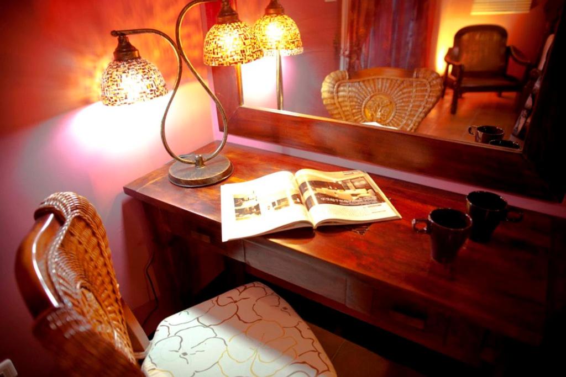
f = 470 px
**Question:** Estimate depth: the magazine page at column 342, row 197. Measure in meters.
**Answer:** Close to 1.102m.

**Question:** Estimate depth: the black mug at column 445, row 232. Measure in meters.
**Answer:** Close to 0.867m.

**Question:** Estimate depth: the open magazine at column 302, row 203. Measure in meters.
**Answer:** Close to 1.073m.

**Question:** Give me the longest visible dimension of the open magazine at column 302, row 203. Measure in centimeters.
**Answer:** 38.0cm.

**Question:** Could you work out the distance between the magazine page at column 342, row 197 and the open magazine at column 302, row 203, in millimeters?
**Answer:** I get 102mm.

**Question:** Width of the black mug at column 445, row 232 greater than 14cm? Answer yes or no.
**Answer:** no

